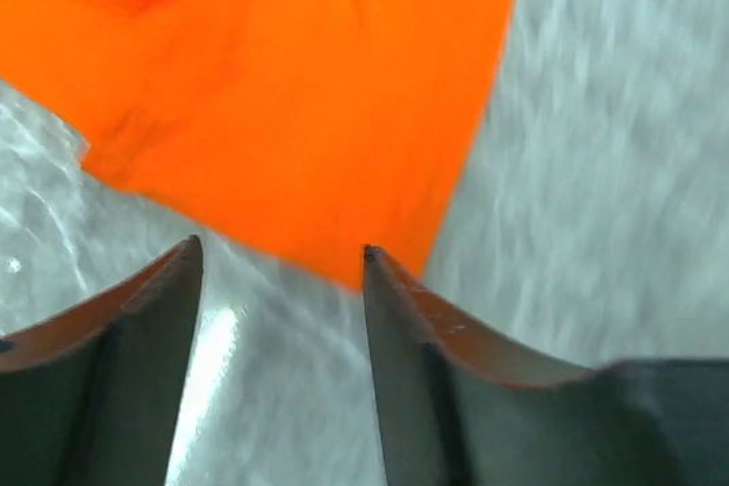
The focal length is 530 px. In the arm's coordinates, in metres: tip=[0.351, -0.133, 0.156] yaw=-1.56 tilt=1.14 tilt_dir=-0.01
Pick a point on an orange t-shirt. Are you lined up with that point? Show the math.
Orange t-shirt: at (278, 94)
Going straight down, the gripper lands at: (281, 293)
Gap right in the image: about -0.005 m
Gap up in the image: about 0.111 m
Image right, in the arm's axes = (cos(yaw), sin(yaw)) = (cos(-1.56), sin(-1.56)) = (0.011, -1.000)
Image up, in the arm's axes = (-sin(yaw), cos(yaw)) = (1.000, 0.011)
Move = gap right * image right + gap up * image up = -0.005 * (0.011, -1.000) + 0.111 * (1.000, 0.011) = (0.111, 0.006) m
Goal = tip + move = (0.351, -0.133) + (0.111, 0.006) = (0.462, -0.127) m
Distance to move = sqrt(0.111^2 + 0.006^2) = 0.111 m
Lined up (within 0.02 m)? 0.111 >= 0.02, so no
